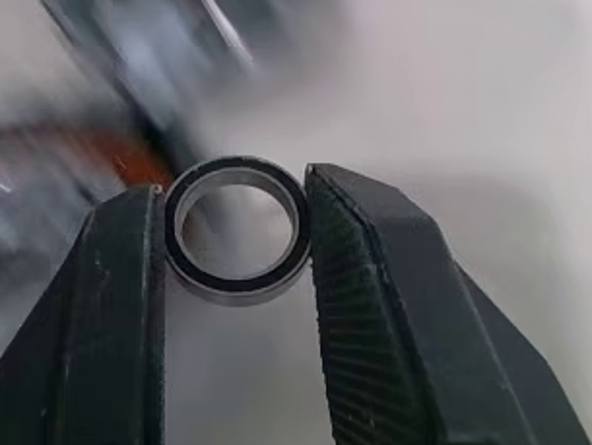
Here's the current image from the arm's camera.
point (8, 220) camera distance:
14.0 cm
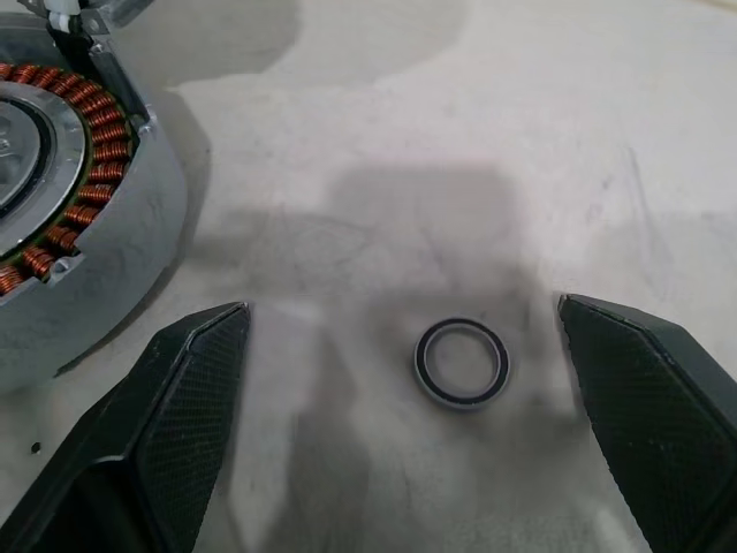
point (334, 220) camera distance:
12.3 cm
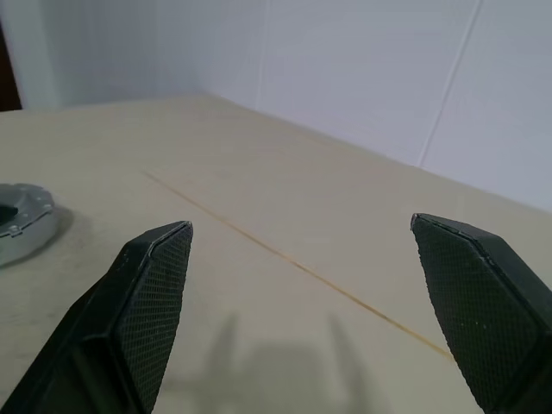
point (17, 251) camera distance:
27.7 cm
